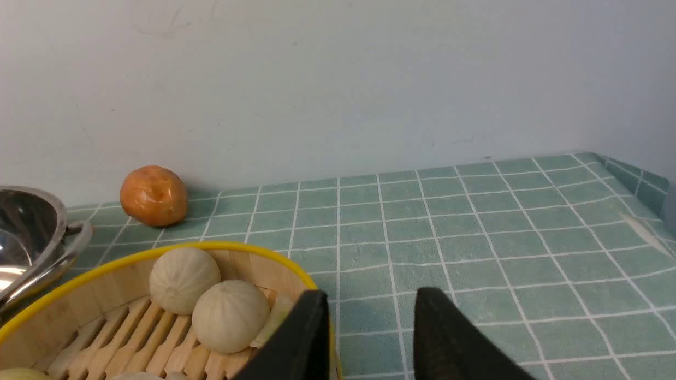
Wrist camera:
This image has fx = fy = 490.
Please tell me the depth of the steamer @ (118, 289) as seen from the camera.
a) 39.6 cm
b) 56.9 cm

a) 39.6 cm

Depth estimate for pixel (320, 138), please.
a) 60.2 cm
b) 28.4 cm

a) 60.2 cm

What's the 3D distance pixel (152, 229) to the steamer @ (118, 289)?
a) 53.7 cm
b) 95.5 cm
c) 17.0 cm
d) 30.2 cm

c) 17.0 cm

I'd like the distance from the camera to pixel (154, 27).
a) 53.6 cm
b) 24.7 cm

a) 53.6 cm

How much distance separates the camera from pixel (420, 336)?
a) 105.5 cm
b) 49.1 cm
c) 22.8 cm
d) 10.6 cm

d) 10.6 cm

